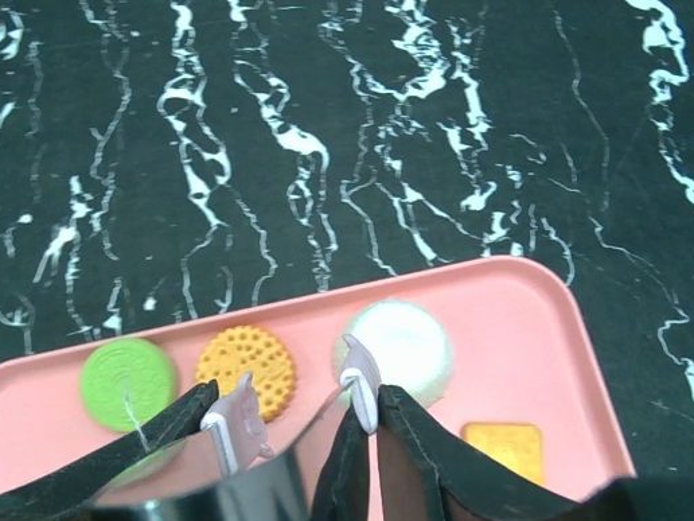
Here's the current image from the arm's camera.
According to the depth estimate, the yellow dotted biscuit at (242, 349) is 28.0 cm from the camera.
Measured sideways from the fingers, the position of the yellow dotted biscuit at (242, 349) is 3.0 cm to the left.
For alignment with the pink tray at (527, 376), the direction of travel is right.
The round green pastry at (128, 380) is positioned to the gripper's left.
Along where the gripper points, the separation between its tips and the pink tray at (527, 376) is 7.9 cm.
